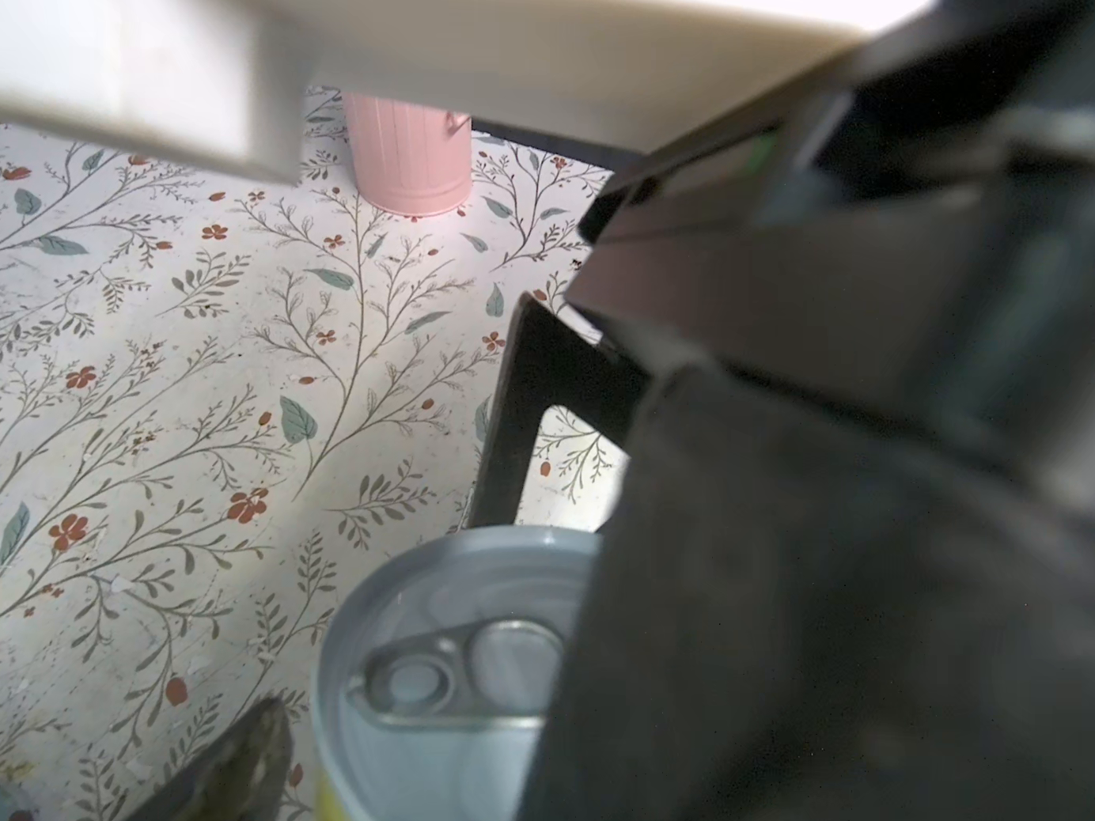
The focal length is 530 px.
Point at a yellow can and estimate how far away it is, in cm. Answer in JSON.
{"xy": [436, 666], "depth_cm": 7.5}
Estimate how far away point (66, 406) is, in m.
0.28
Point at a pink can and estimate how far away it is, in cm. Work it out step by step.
Pixel: (420, 165)
Edge pixels: (352, 154), (471, 154)
Span in pixels = 471 − 352 = 119 px
True span ≈ 8.4 cm
Depth = focal length × true span ÷ span in pixels = 530 × 8.4 ÷ 119 = 37.4 cm
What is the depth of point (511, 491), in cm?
11.9
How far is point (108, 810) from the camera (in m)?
0.20
